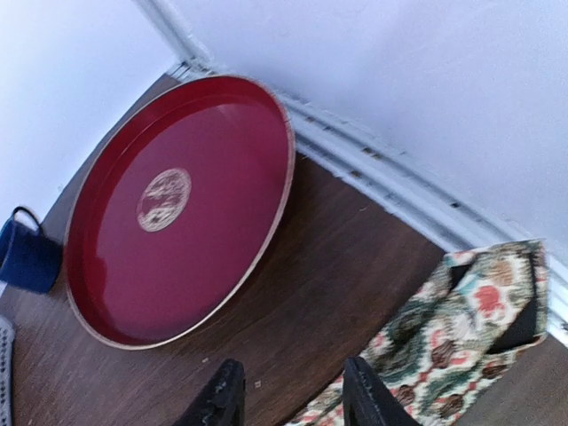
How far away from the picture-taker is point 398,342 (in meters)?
0.159

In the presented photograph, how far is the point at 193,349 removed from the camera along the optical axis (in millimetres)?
212

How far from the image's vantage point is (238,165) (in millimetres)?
273

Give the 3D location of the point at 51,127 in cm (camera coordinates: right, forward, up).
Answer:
(-39.1, 37.8, 13.9)

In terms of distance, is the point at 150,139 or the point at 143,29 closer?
the point at 150,139

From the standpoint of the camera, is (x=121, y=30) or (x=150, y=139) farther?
(x=121, y=30)

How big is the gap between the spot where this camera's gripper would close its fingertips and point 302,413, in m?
0.104

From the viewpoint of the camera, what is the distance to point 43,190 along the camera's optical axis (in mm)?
418

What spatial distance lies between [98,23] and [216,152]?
32.8 cm

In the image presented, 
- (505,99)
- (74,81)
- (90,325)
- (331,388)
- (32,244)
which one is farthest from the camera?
(74,81)

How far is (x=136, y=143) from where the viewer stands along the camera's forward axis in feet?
1.177

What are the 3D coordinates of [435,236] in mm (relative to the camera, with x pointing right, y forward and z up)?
(99, 187, -17)

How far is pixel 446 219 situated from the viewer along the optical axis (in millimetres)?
196

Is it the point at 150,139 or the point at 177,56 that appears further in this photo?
the point at 177,56

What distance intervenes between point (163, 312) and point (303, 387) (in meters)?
0.133

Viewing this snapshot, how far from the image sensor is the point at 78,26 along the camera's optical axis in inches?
12.73

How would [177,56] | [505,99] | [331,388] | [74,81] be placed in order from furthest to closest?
[177,56] → [74,81] → [331,388] → [505,99]

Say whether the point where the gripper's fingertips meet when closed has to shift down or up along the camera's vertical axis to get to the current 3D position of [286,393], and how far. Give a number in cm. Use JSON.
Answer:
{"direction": "down", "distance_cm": 6.6}

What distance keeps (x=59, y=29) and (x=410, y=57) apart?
1.574 ft

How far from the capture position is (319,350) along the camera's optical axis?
0.182 metres

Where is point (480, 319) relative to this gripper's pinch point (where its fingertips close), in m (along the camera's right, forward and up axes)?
(0.093, 0.029, 0.002)

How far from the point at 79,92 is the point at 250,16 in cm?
32.4

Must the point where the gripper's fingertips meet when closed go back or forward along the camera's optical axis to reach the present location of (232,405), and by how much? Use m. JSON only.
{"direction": "back", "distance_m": 0.025}

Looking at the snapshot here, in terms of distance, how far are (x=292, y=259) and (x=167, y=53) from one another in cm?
44.6

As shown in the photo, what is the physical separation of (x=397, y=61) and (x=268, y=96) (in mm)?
127

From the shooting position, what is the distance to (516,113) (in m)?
0.130

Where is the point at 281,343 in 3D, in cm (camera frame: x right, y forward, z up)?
(-0.4, 19.2, -9.0)
